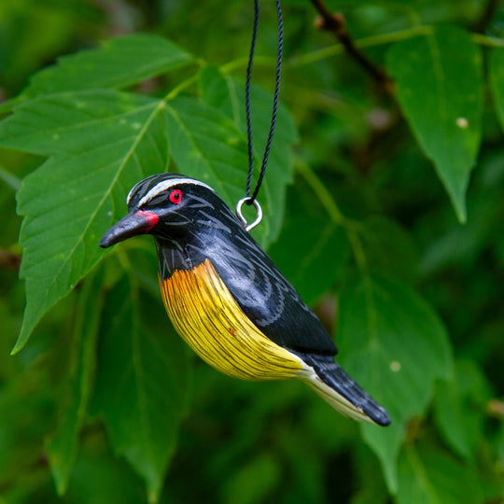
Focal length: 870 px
Quick one: depth of the point at (287, 257), in cm? Just the number.
=> 30.6
How far does the green leaf at (76, 384) lie from the point of view of this shot, in cm? Just the number.
=> 28.3
Next: the point at (48, 202) or the point at (308, 292), which is closer to the camera?
=> point at (48, 202)
I want to know how far the hanging loop at (242, 216) is from the green leaf at (76, 384). Answer in cm. Just the number.
=> 9.2
i need the depth for the wooden bird ornament at (234, 293)
Answer in cm. Just the number.
=> 20.5
Work out how far the hanging loop at (242, 216) is from the camera's viewpoint. Answer in cm. Just the number.
=> 23.2
